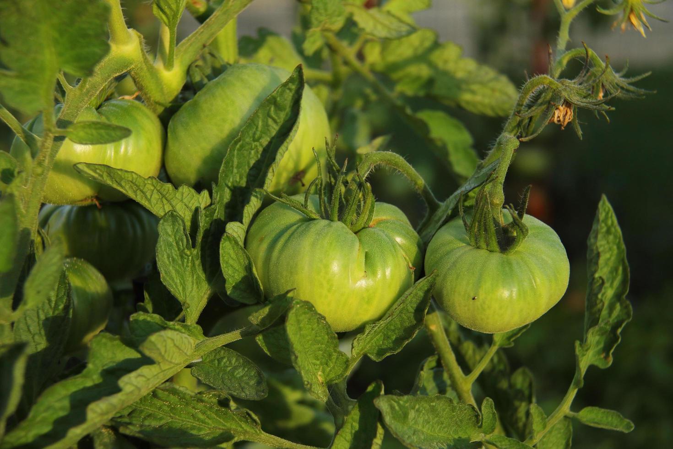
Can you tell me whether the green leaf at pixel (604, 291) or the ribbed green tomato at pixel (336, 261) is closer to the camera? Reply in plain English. Between the green leaf at pixel (604, 291) and the ribbed green tomato at pixel (336, 261), the one that comes first in depth is the ribbed green tomato.
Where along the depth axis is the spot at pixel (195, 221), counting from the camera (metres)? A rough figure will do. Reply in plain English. The camera is separated from the spot at pixel (195, 221) by 0.49 m.
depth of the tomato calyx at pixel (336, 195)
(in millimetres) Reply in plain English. Relative to the camera, the tomato calyx at pixel (336, 195) sits at a depth of 479 mm.
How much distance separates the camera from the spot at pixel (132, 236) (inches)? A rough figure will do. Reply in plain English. The spot at pixel (132, 236) is at a depth of 23 in.
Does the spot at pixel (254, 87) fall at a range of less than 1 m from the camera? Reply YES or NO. YES
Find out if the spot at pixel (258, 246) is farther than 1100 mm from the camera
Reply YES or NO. NO
